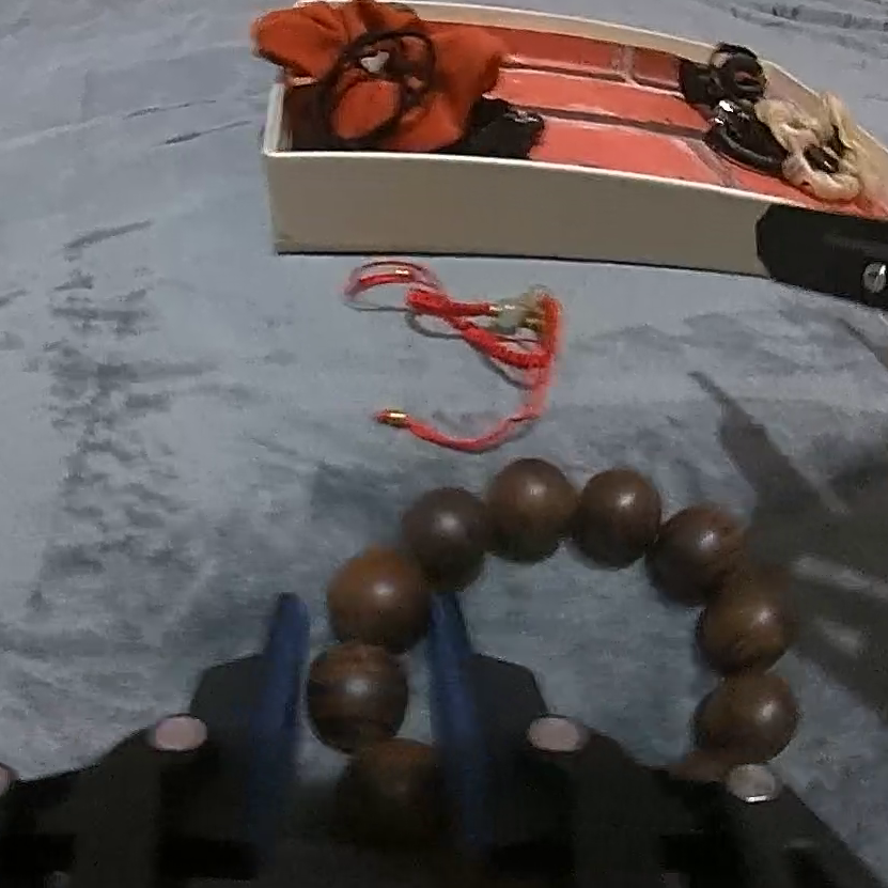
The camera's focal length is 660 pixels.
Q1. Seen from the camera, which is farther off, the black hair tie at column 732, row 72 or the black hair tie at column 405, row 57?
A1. black hair tie at column 732, row 72

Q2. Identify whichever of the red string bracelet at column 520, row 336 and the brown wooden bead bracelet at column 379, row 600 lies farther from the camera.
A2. red string bracelet

